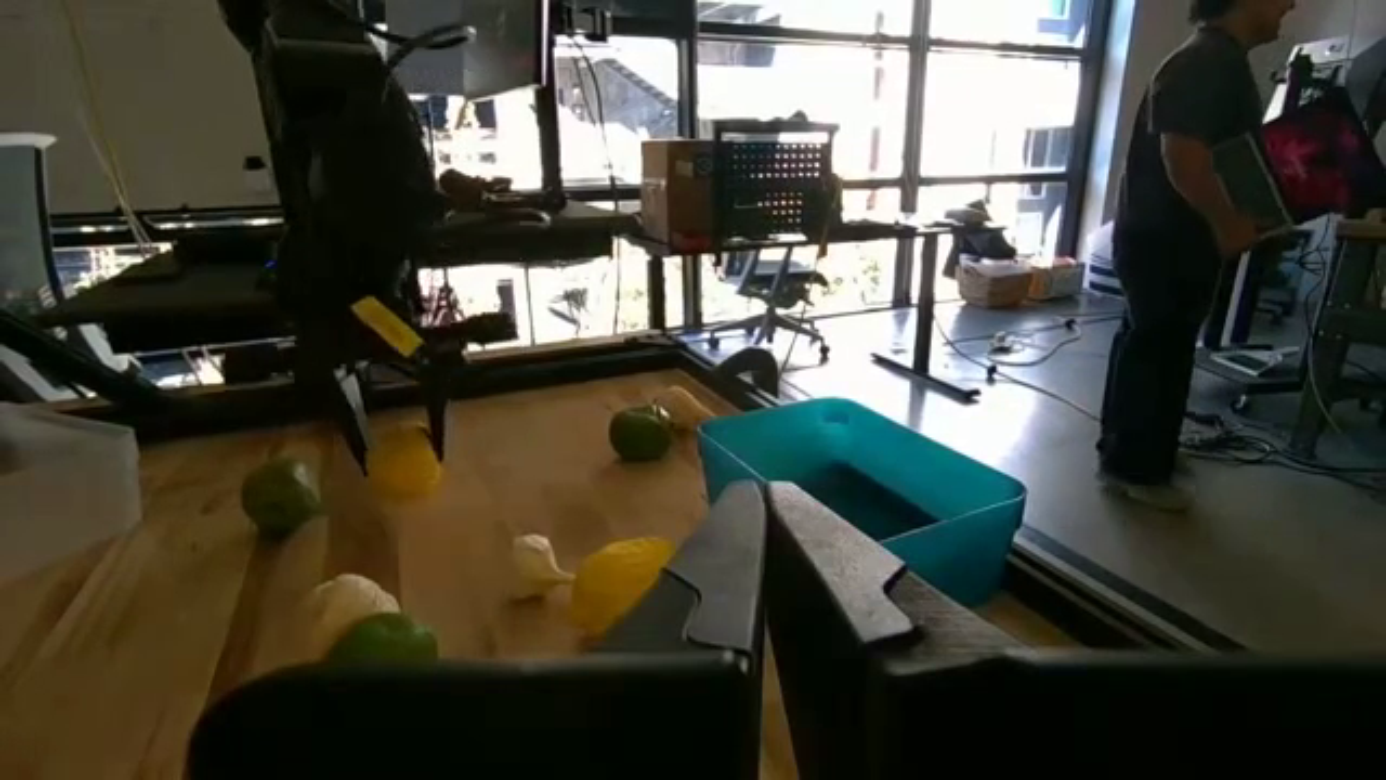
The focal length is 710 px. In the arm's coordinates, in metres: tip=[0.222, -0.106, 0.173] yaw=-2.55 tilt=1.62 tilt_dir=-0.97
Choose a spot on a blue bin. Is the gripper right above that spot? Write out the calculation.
Blue bin: pixel (893, 505)
Spot straight below the gripper: below the image
Error right in the image ≈ 0.116 m
Error up in the image ≈ 0.335 m
Image right, in the arm's axes = (cos(yaw), sin(yaw)) = (cos(-2.55), sin(-2.55)) = (-0.830, -0.558)
Image up, in the arm's axes = (-sin(yaw), cos(yaw)) = (0.558, -0.830)
Move = error right × image right + error up × image up = 0.116 × (-0.830, -0.558) + 0.335 × (0.558, -0.830) = (0.091, -0.343) m
New position = tip + move = (0.222, -0.106) + (0.091, -0.343) = (0.313, -0.449) m
Distance to move = √(0.091² + (-0.343)²) = 0.355 m
Lined up (within 0.02 m)? 0.355 ≥ 0.02, so no
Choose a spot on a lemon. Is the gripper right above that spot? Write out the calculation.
Lemon: pixel (618, 573)
Spot straight below the gripper: below the image
Error right in the image ≈ -0.056 m
Error up in the image ≈ 0.213 m
Image right, in the arm's axes = (cos(yaw), sin(yaw)) = (cos(-2.55), sin(-2.55)) = (-0.830, -0.558)
Image up, in the arm's axes = (-sin(yaw), cos(yaw)) = (0.558, -0.830)
Move = error right × image right + error up × image up = -0.056 × (-0.830, -0.558) + 0.213 × (0.558, -0.830) = (0.165, -0.146) m
New position = tip + move = (0.222, -0.106) + (0.165, -0.146) = (0.387, -0.252) m
Distance to move = √(0.165² + (-0.146)²) = 0.220 m
Lined up (within 0.02 m)? 0.220 ≥ 0.02, so no
